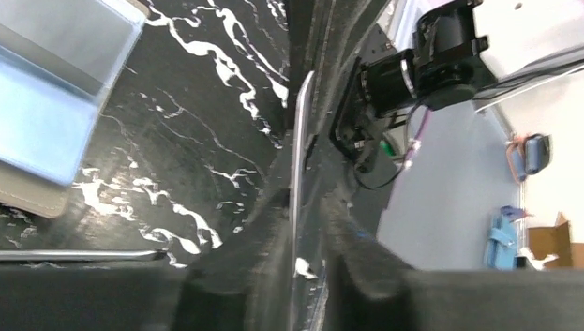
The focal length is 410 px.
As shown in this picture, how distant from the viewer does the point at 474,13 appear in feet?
1.178

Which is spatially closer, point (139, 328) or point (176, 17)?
point (139, 328)

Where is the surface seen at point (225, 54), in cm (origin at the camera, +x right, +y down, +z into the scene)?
(-5.4, -9.1, 33.3)

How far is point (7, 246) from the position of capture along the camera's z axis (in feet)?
0.691

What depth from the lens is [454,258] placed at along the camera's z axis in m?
0.556

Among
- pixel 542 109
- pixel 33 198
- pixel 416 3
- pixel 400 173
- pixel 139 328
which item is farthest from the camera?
pixel 542 109

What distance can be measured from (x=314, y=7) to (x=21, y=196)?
0.166 metres

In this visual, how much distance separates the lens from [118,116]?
0.857 ft

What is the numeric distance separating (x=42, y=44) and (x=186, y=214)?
0.433ft

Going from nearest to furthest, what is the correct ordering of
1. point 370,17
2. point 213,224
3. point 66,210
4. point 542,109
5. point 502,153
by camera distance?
point 370,17 < point 66,210 < point 213,224 < point 502,153 < point 542,109

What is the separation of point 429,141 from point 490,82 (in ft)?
0.663

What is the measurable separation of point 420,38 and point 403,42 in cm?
17.8

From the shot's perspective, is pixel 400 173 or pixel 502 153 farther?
pixel 502 153

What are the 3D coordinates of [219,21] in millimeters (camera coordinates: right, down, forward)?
(-59, -120, 335)

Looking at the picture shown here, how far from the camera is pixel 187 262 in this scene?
27.7 centimetres

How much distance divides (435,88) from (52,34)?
1.043 feet

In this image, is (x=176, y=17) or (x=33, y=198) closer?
(x=33, y=198)

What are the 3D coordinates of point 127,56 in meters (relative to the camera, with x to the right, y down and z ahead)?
(-0.103, -0.069, 0.259)

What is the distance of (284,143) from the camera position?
0.363 m

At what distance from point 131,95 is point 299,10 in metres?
0.177

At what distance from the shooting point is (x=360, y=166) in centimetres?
42.9

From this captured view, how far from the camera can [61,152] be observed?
210 millimetres

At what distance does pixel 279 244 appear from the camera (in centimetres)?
9.4
